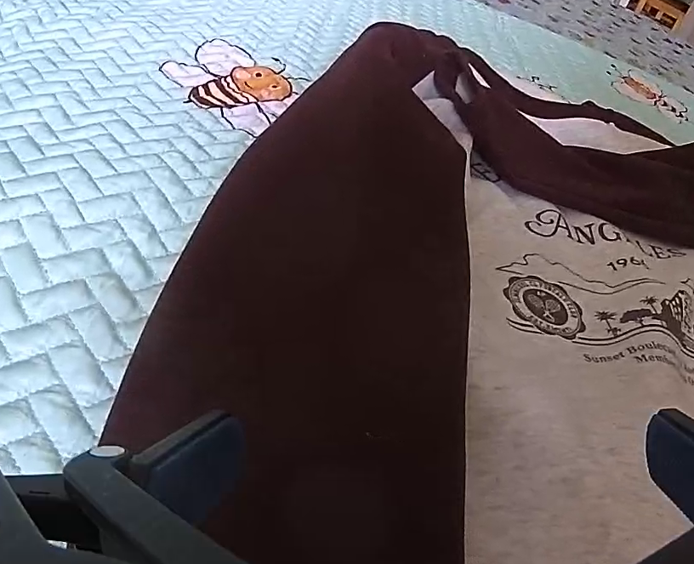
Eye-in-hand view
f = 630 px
(1) Could you estimate how far point (666, 560) is from the camera (centimeters)? Just the number.
Solution: 6.1
(2) Is point (31, 367) nearer to the camera than point (22, 265), or the other way round?
Solution: point (31, 367)
(3) I need the actual distance from point (639, 334) to point (666, 560), not the on-screen one. I need it in centimeters. Just the number.
Solution: 29.7
(4) What is the true 3D distance from point (31, 367) to point (618, 26) (centimeters)? Just the number.
Solution: 138.4
(5) What's the camera's distance to point (618, 26) (centimeters)? Just the number.
Solution: 124.0
(6) How much is the distance from point (576, 356) to point (30, 484) (centimeters)? Just the number.
Solution: 27.3
(7) does point (639, 334) sit further than 42 cm away from the lens
(Y/N)
Solution: N.
